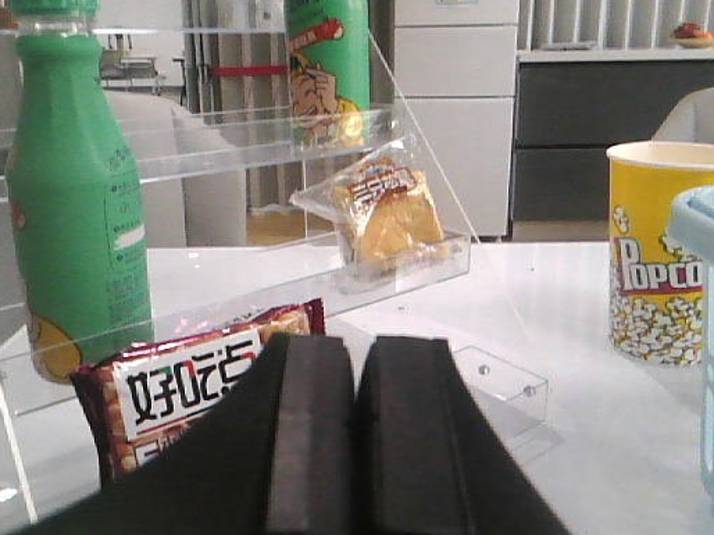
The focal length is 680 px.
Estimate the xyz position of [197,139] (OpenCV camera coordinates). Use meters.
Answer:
(-0.107, -0.086, 0.453)

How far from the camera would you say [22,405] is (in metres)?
0.350

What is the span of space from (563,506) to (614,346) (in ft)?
0.787

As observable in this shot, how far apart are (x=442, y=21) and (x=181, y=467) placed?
3.307 metres

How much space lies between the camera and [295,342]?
0.112m

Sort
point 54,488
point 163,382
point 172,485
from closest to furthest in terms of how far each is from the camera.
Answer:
1. point 172,485
2. point 163,382
3. point 54,488

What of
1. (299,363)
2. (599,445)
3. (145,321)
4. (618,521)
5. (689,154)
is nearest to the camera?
(299,363)

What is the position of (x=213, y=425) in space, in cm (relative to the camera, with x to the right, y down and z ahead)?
(-1.8, 2.0, 8.8)

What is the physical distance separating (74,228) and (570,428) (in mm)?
365

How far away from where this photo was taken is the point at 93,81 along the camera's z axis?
34.6 centimetres

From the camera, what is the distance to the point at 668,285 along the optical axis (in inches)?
22.37

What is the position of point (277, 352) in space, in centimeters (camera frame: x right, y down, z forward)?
(-1.3, 1.3, 10.9)

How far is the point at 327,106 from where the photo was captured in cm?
52.1

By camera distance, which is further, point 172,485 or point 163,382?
point 163,382

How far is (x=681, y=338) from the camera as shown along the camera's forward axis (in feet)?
1.911

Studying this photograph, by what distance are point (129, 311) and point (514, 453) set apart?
27.6 centimetres

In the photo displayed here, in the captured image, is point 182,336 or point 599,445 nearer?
point 182,336

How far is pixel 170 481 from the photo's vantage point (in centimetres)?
7.6

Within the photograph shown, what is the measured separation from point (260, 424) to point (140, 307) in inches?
12.31

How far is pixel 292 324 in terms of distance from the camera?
0.394 meters

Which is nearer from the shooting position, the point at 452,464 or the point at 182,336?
the point at 452,464

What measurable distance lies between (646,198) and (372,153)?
22.9 centimetres

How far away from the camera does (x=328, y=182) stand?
50.1cm
